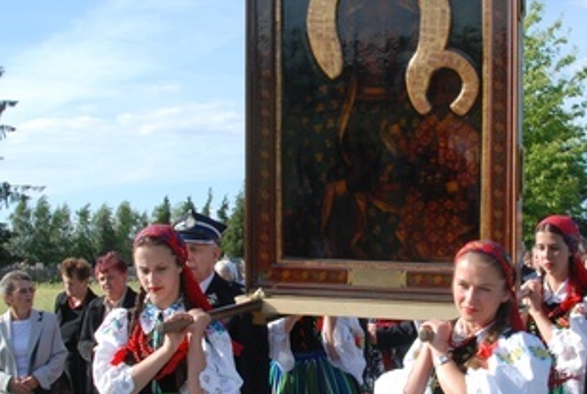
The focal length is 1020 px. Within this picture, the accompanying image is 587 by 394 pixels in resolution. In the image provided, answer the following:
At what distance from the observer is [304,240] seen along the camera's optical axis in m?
4.68

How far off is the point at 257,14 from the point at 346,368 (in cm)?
233

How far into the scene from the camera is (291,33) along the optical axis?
184 inches

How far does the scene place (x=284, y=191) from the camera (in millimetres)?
4680

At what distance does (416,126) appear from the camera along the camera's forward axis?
4.43 metres

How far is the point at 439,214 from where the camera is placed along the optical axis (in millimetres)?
4396

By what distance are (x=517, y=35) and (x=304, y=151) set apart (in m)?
1.09

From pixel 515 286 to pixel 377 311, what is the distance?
752mm

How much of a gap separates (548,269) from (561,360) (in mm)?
627

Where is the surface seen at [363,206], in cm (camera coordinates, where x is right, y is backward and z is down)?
(32, -455, 4)

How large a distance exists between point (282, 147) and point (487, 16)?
3.61 ft

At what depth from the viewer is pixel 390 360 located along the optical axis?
1031cm

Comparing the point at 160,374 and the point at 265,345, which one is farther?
the point at 265,345

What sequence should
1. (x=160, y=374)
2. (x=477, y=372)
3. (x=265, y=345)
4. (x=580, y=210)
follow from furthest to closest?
(x=580, y=210), (x=265, y=345), (x=160, y=374), (x=477, y=372)

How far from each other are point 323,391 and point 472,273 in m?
2.23

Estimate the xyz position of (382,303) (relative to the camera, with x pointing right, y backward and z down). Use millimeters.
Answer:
(394, -4450, 467)

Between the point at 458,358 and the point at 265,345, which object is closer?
the point at 458,358

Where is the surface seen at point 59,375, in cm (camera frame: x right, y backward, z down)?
(-185, -828, 143)

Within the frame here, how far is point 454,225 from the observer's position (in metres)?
4.36

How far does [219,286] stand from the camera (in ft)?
17.0

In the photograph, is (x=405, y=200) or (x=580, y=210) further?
(x=580, y=210)

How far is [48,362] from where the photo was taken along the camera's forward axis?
822cm

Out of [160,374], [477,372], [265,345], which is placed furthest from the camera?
[265,345]
